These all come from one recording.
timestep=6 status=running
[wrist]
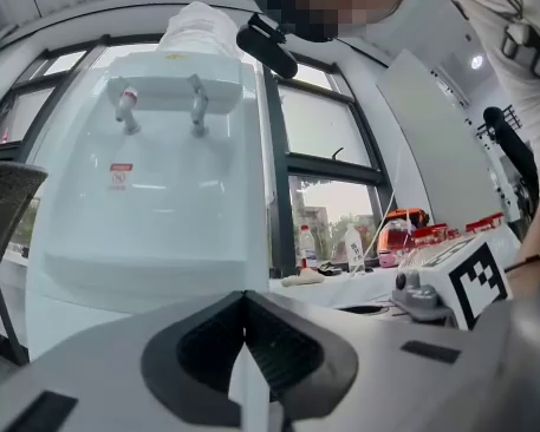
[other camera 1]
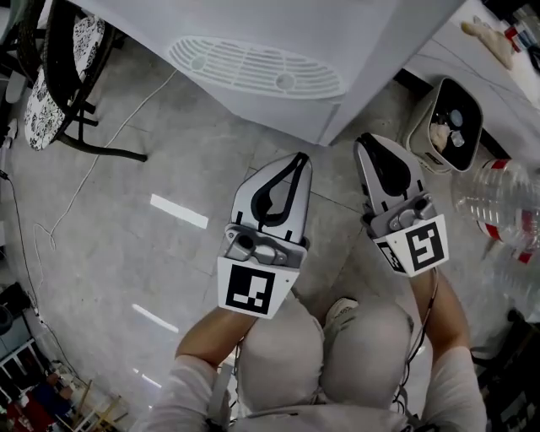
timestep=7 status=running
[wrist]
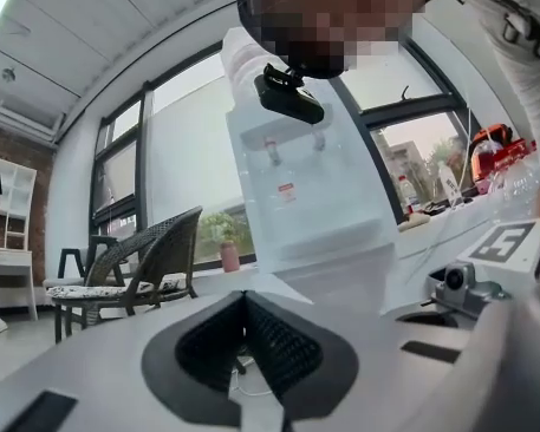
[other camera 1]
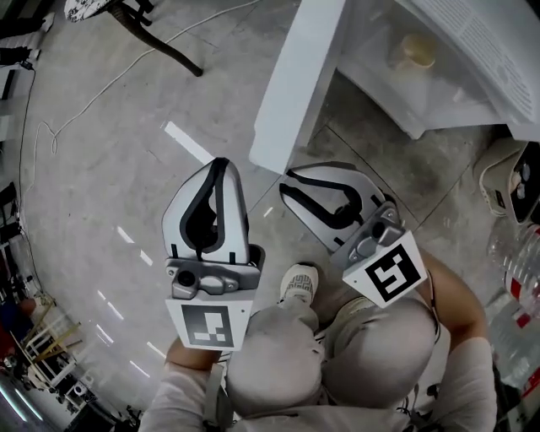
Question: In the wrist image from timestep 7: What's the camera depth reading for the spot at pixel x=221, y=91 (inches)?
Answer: Around 51 inches.

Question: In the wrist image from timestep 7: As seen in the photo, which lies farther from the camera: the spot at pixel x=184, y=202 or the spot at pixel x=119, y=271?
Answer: The spot at pixel x=184, y=202 is deeper.

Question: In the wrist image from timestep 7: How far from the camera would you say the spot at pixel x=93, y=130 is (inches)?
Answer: 60 inches.

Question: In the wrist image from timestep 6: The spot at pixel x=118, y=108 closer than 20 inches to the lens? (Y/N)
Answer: Y.

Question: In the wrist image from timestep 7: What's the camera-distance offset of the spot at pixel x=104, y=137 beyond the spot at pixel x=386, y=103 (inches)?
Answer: The spot at pixel x=104, y=137 sits 27 inches further back.

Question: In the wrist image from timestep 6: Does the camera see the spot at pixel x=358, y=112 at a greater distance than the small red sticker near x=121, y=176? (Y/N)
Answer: Y.

